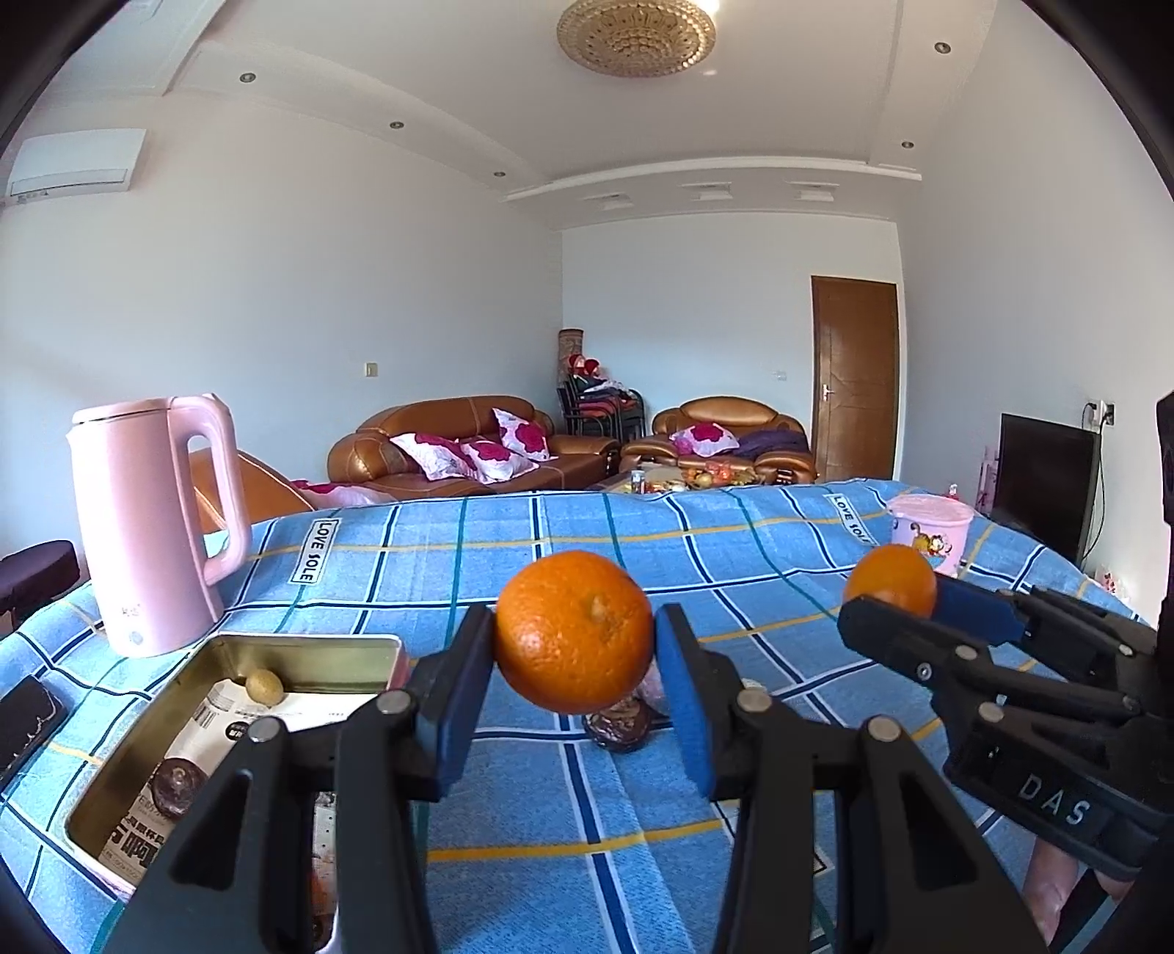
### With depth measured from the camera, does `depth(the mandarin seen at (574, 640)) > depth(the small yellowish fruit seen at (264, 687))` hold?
no

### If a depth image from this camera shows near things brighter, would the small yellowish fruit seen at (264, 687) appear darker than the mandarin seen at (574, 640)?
yes

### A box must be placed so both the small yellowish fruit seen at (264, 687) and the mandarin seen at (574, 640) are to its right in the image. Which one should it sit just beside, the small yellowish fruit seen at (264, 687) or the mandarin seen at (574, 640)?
the small yellowish fruit

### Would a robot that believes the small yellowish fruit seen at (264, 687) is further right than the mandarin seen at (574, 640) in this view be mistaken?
yes

